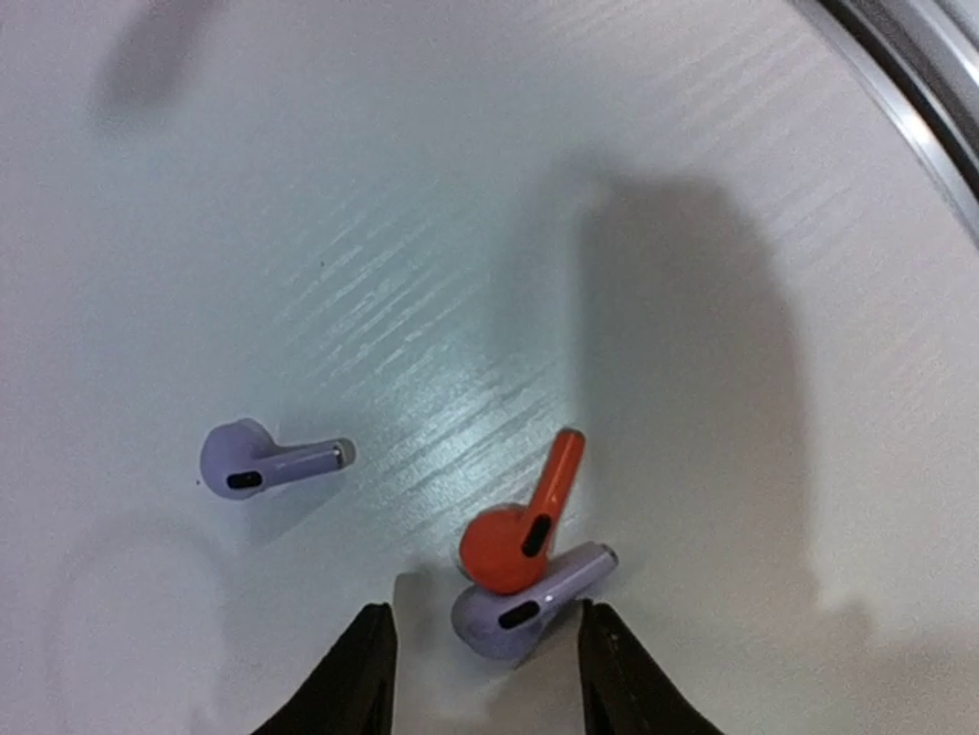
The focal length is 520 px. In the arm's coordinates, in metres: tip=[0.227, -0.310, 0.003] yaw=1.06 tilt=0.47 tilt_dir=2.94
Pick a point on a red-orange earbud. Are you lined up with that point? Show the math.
Red-orange earbud: pixel (526, 532)
Spot straight below the gripper: (486, 630)
Error right in the picture ≈ 0.007 m
Error up in the picture ≈ 0.021 m
Picture right, in the arm's axes = (cos(yaw), sin(yaw)) = (cos(1.06), sin(1.06)) = (0.489, 0.872)
Picture up, in the arm's axes = (-sin(yaw), cos(yaw)) = (-0.872, 0.489)
Move = error right * picture right + error up * picture up = 0.007 * (0.489, 0.872) + 0.021 * (-0.872, 0.489) = (-0.015, 0.016) m
New position = tip + move = (0.227, -0.310) + (-0.015, 0.016) = (0.212, -0.294) m
Distance to move = sqrt((-0.015)^2 + 0.016^2) = 0.022 m
Lined up (within 0.02 m)? 0.022 >= 0.02, so no
